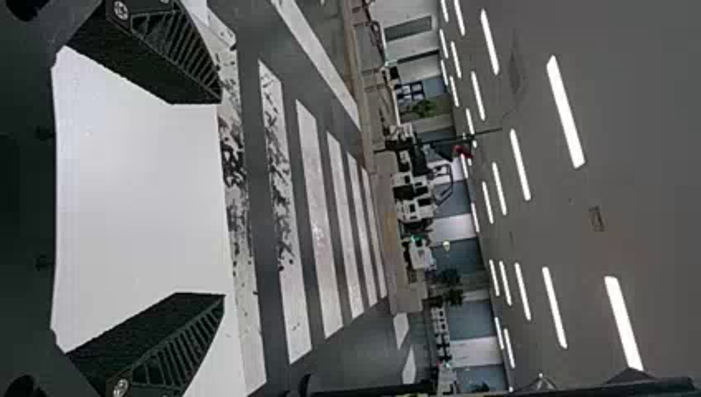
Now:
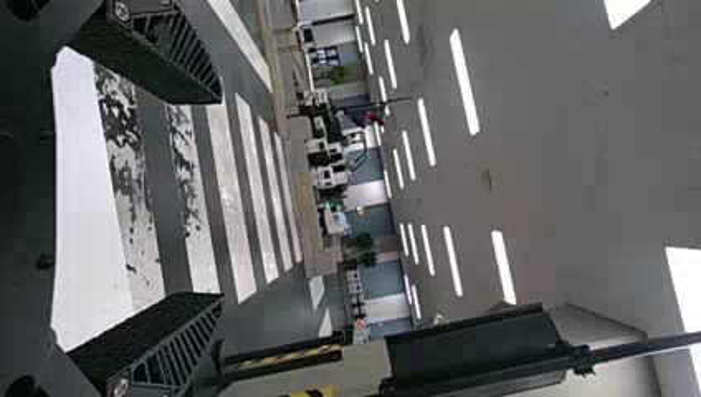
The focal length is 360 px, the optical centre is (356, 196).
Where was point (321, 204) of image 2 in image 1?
[406, 238]
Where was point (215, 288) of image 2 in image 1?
[304, 322]
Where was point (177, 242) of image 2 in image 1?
[272, 275]
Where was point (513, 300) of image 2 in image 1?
[638, 363]
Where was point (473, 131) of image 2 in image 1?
[577, 163]
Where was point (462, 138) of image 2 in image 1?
[562, 171]
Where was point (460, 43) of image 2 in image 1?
[558, 71]
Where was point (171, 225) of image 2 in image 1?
[267, 259]
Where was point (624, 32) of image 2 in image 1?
out of view
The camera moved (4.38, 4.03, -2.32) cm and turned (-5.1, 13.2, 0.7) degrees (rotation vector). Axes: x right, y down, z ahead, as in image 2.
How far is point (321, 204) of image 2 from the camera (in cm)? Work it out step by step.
In image 1: (406, 238)
Lens distortion: small
Corrected for the turn = (406, 238) rotated by (5.1, -13.2, -0.7) degrees = (323, 205)
Disparity in x = 323 - 321 = 2 px, too small to triangulate
Depth by eye ≈ 924.9 cm
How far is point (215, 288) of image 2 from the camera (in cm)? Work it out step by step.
In image 1: (304, 322)
Lens distortion: small
Corrected for the turn = (304, 322) rotated by (5.1, -13.2, -0.7) degrees = (219, 295)
Disparity in y = 295 - 288 = 7 px, too small to triangulate
Depth by eye ≈ 266.0 cm
